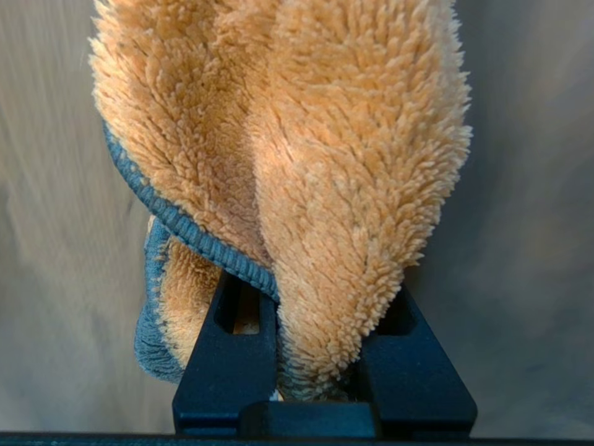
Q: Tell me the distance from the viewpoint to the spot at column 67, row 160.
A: 16.5cm
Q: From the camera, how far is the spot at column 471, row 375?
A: 11.9cm
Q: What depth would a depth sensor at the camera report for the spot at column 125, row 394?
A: 26.2cm
